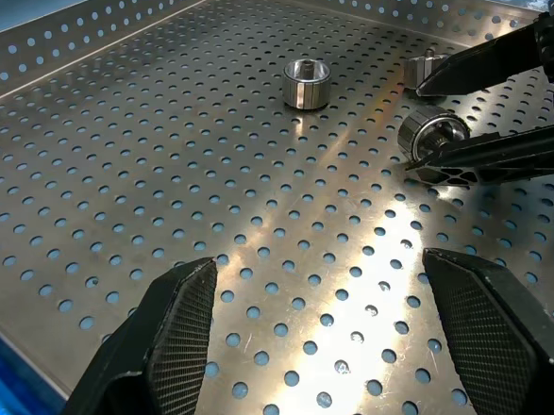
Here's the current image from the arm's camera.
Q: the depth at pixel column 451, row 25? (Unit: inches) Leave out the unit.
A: 14.3
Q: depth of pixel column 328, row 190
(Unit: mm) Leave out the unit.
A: 222
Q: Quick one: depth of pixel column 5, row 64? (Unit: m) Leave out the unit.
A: 0.288
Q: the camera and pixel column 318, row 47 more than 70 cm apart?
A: No.
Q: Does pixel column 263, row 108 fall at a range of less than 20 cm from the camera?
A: No.
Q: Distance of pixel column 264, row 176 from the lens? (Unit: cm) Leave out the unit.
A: 23.4
